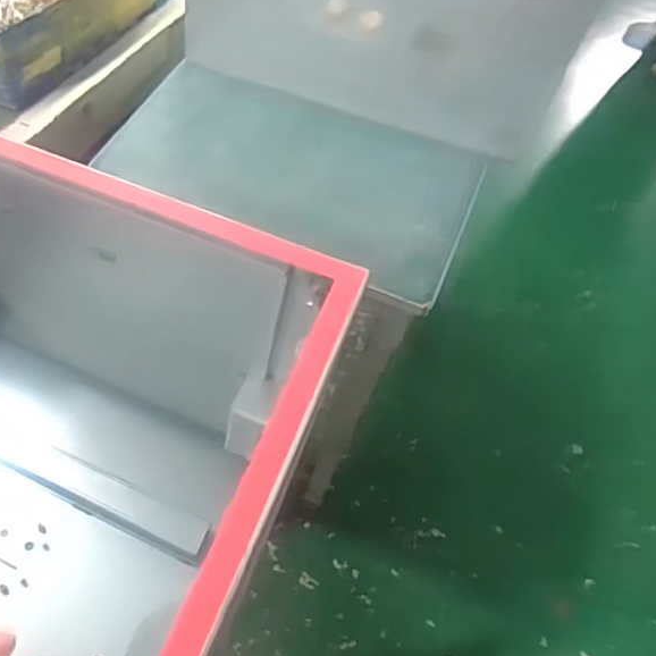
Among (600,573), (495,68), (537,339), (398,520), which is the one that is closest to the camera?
(495,68)

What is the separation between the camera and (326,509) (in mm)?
1399

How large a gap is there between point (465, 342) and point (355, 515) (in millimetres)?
559

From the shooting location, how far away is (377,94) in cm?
96.9

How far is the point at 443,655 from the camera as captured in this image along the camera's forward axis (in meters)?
1.322

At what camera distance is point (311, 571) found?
4.393 ft

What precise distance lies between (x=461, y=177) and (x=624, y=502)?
3.280 feet

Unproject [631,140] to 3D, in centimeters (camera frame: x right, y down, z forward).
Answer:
(90.6, -58.8, 230.2)

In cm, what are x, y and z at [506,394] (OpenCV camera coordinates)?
(40.7, 15.7, 172.4)

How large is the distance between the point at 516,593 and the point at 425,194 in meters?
0.836

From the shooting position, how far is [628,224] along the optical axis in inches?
87.33

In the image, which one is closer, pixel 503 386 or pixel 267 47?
pixel 267 47

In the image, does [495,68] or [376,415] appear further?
[376,415]

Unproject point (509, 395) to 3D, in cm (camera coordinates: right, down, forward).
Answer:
(41.2, 16.0, 172.3)

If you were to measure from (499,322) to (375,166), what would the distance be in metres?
0.877

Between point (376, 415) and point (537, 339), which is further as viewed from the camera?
point (537, 339)

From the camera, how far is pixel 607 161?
7.509 ft

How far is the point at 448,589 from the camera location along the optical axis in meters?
1.371

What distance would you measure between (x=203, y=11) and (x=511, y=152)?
478mm

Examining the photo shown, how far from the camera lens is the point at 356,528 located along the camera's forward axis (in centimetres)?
139.5

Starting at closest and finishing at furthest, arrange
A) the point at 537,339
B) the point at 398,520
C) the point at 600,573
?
the point at 398,520 → the point at 600,573 → the point at 537,339

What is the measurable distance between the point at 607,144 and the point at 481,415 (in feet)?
3.633

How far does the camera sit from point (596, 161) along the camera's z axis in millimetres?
2295
